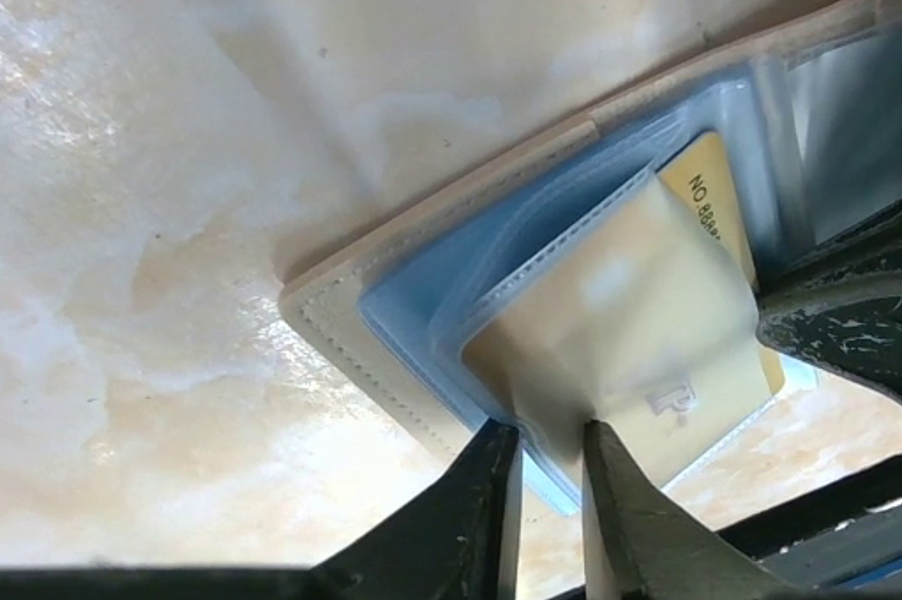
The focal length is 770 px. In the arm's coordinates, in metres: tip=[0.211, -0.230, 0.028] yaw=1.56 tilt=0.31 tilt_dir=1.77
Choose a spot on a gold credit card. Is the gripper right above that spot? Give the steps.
Gold credit card: pixel (620, 343)
Going straight down, the gripper lands at: (547, 441)
Offset right in the picture ≈ 0.015 m
Offset up in the picture ≈ 0.022 m
Picture right, in the arm's axes = (cos(yaw), sin(yaw)) = (cos(1.56), sin(1.56)) = (0.011, 1.000)
Picture up, in the arm's axes = (-sin(yaw), cos(yaw)) = (-1.000, 0.011)
Move = offset right × picture right + offset up × picture up = 0.015 × (0.011, 1.000) + 0.022 × (-1.000, 0.011) = (-0.022, 0.015) m
Goal = tip + move = (0.211, -0.230) + (-0.022, 0.015) = (0.189, -0.215) m
Distance to move = √((-0.022)² + 0.015²) = 0.027 m
Lined up (within 0.02 m)? 0.027 ≥ 0.02, so no
